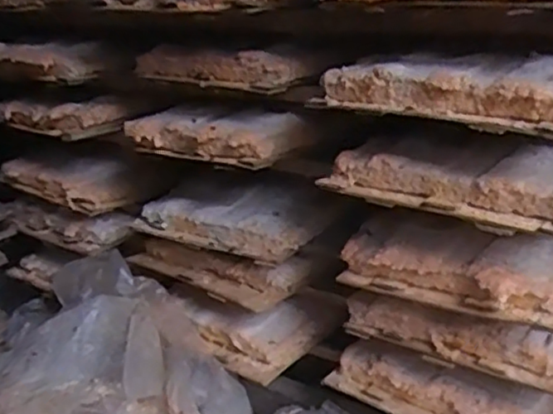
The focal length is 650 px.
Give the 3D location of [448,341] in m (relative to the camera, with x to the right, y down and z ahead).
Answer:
(0.157, 0.124, 0.594)

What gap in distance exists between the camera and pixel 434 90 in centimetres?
50.7

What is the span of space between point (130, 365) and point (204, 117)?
0.964 ft

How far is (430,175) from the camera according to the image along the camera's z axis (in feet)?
1.78

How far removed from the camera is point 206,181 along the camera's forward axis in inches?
31.38

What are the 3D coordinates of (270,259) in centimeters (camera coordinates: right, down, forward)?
(-0.6, 5.5, 68.1)

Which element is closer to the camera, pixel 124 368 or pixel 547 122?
pixel 547 122

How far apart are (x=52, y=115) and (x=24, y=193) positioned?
7.09 inches

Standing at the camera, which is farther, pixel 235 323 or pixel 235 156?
pixel 235 323

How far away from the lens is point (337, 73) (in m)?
0.56

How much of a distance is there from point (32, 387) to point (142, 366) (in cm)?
11.7

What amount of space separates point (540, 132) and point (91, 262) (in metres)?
0.58

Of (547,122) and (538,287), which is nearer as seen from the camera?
(547,122)

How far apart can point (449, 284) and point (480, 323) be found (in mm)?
50

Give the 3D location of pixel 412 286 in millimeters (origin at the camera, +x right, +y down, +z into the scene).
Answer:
(123, 72, 587)

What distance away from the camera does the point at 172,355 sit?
77.8 centimetres

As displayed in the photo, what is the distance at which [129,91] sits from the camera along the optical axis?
2.595ft

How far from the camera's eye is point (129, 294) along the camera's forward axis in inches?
31.45

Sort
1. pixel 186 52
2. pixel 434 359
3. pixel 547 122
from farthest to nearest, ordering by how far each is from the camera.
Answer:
pixel 186 52 > pixel 434 359 > pixel 547 122

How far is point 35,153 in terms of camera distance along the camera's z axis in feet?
2.97

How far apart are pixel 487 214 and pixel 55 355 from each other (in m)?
0.51

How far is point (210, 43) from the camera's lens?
0.68m

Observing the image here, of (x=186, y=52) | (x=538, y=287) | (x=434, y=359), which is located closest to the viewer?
(x=538, y=287)
